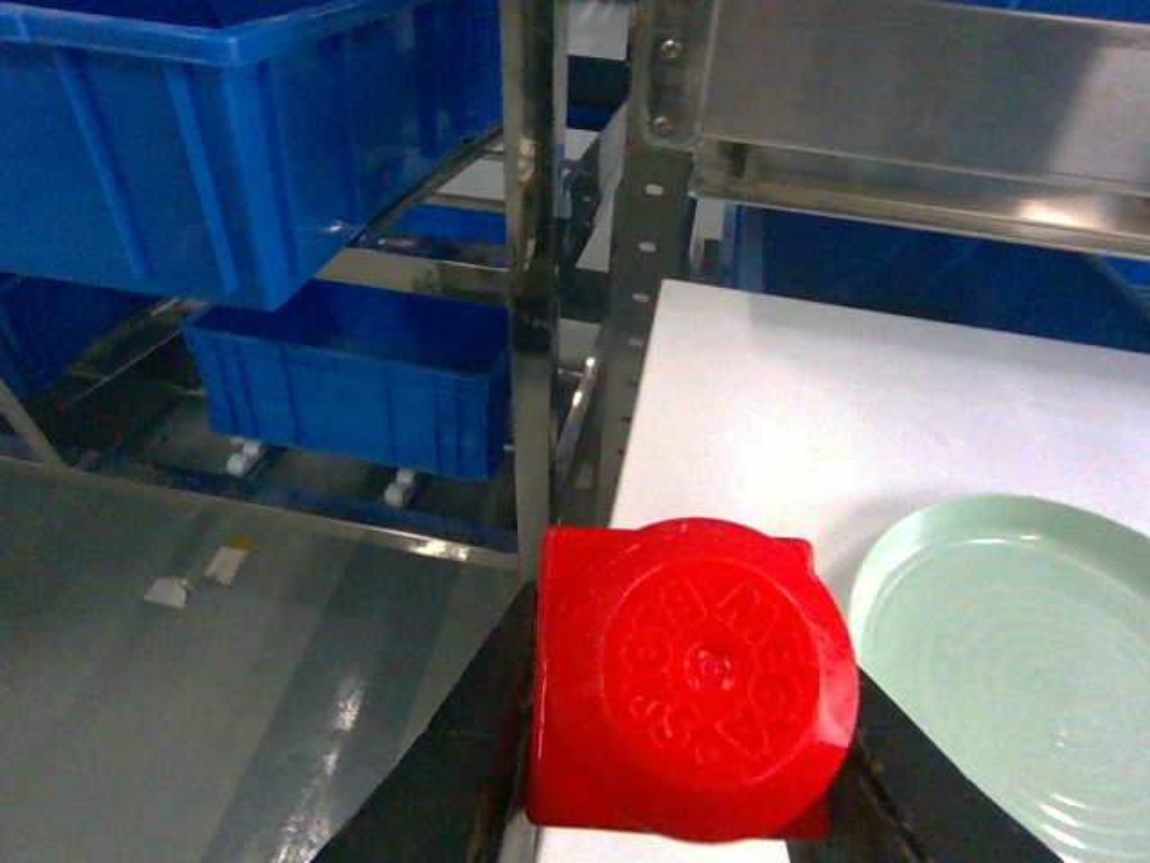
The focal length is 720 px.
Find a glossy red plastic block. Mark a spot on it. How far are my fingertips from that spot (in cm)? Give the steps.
Where the fingertips would meet: pixel (655, 608), depth: about 10.1 cm
Glossy red plastic block: pixel (696, 675), depth: about 6.6 cm
Ahead = object depth - fingertip depth = 6.6 - 10.1 = -3.5 cm
Right of the fingertips: about 0.1 cm
Down from the fingertips: about -0.2 cm
Distance = sqrt(ahead^2 + right^2 + down^2) = sqrt((-3.5)^2 + 0.1^2 + (-0.2)^2) = 3.5 cm
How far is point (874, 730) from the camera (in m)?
0.073
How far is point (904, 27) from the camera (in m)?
0.324
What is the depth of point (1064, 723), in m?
0.284
